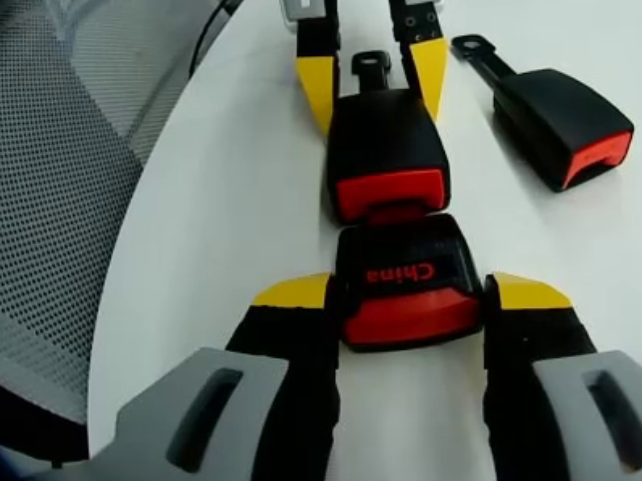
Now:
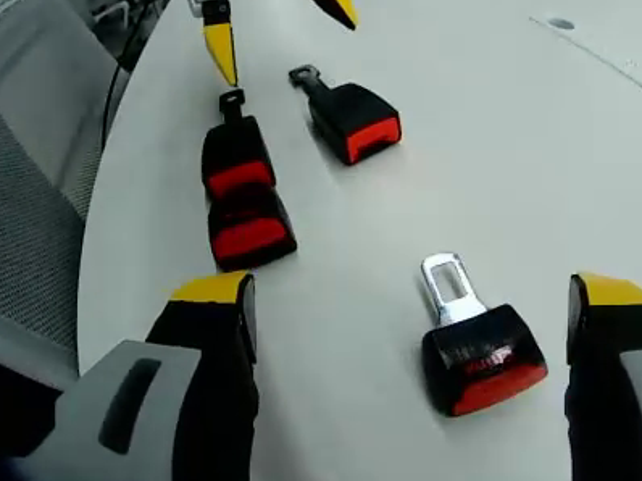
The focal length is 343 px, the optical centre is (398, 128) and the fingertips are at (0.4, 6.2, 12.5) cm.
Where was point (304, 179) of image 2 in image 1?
[489, 202]
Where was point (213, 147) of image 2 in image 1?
[347, 131]
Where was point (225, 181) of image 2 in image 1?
[370, 192]
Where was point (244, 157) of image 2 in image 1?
[406, 158]
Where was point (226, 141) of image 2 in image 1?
[370, 125]
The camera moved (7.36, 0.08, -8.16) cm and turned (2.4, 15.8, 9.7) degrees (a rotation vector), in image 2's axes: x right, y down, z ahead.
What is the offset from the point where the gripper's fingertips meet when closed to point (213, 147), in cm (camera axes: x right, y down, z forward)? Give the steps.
Same point in image 1: (347, 131)
Lens distortion: too large to triangulate
Estimated depth ≈ 22.4 cm
Right of the camera ≈ -13.5 cm
Down from the camera ≈ 1.4 cm
Offset = (right, down, depth) - fingertips = (-13.5, 1.4, 22.4) - (0.4, 6.2, 12.5) = (-13.9, -4.8, 9.9) cm
Would closing now pinch that exact spot? no
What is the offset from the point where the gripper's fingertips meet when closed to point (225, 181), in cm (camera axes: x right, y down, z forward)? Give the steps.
Same point in image 1: (370, 192)
Lens distortion: too large to triangulate
Estimated depth ≈ 20.6 cm
Right of the camera ≈ -11.6 cm
Down from the camera ≈ 3.5 cm
Offset = (right, down, depth) - fingertips = (-11.6, 3.5, 20.6) - (0.4, 6.2, 12.5) = (-12.0, -2.7, 8.1) cm
Would closing now pinch that exact spot? no
